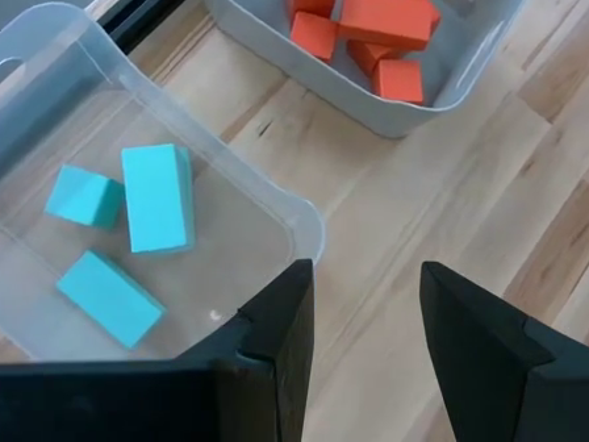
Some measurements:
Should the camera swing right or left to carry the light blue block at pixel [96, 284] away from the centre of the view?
Right
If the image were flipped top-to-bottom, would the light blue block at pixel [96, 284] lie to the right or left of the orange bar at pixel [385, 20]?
Left
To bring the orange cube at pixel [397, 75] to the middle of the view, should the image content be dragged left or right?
Left
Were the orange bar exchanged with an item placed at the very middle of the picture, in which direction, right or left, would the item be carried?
Right
